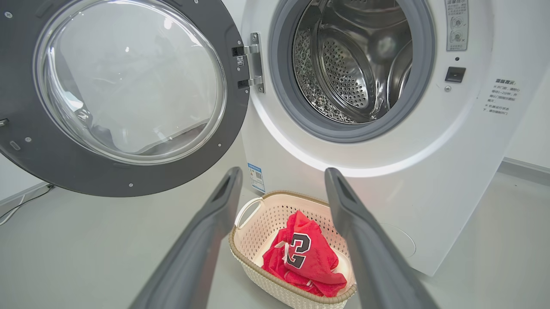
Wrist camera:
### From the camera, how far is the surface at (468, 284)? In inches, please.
Its depth is about 18.4 in.

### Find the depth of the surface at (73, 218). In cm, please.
It's about 73.7 cm away.

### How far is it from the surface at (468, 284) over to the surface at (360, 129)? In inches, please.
They're about 18.2 in apart.

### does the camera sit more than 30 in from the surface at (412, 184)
no

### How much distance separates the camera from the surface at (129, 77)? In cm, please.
31.4 cm from the camera.

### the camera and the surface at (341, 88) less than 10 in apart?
no

